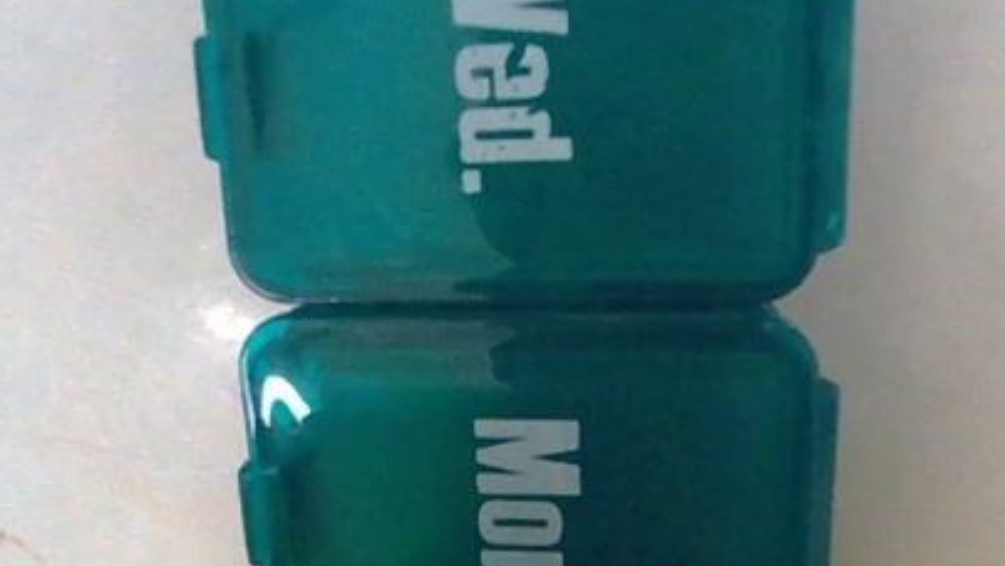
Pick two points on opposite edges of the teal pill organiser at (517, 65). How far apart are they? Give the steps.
Physical span ≈ 4.2 cm
Edges: (197, 58), (849, 58)
Apparent span = 849 − 197 = 652 px
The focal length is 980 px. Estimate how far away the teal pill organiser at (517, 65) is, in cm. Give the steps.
Depth = focal length × physical span ÷ apparent span = 980 × 4.2 ÷ 652 = 6.3 cm
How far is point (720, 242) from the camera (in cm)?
6.1
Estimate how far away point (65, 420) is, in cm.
10.5
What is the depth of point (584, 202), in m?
0.06
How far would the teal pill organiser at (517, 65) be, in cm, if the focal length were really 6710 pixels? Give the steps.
Depth = focal length × physical span ÷ apparent span = 6710 × 4.2 ÷ 652 = 43.2 cm
